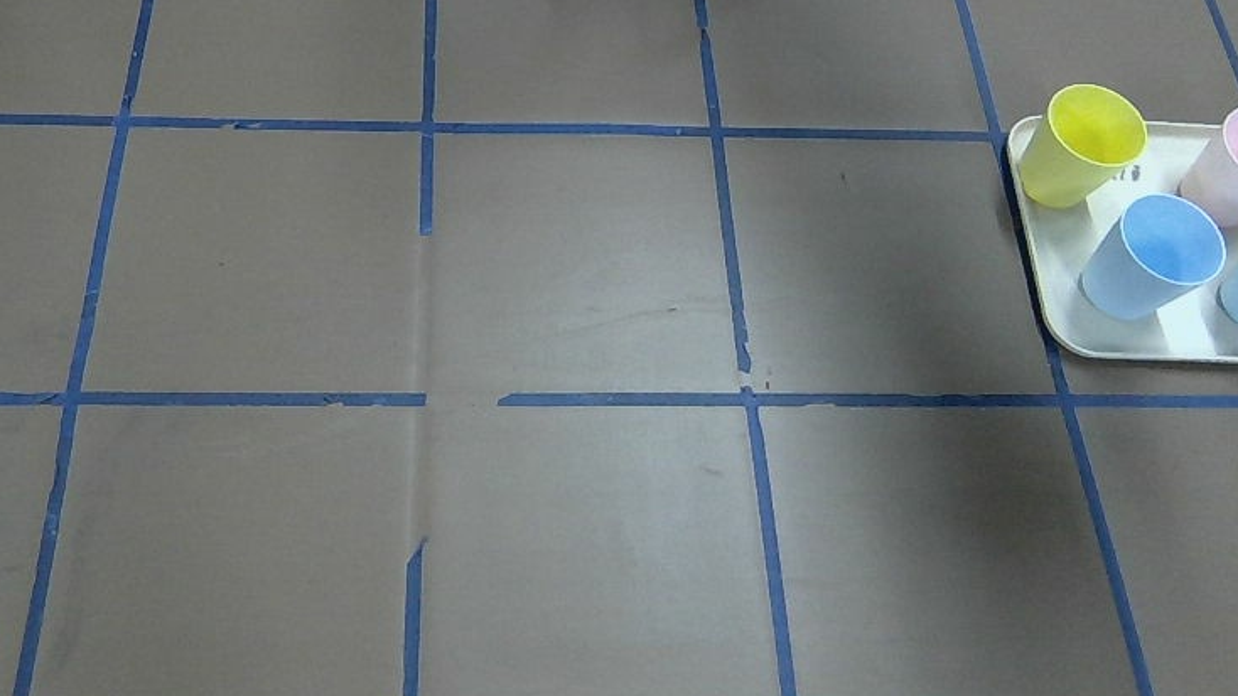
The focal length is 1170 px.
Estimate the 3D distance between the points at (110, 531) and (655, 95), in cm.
54.1
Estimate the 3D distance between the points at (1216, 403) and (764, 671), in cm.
41.0
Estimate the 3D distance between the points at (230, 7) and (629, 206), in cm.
39.3
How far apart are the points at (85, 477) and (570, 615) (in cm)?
34.6
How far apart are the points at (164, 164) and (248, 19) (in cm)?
16.2
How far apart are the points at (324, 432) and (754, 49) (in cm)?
49.9
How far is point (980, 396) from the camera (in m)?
0.874
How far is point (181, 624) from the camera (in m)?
0.768
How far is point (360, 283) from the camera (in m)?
0.899
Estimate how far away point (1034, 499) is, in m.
0.835
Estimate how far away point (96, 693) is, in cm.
74.2
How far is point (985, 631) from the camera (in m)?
0.788
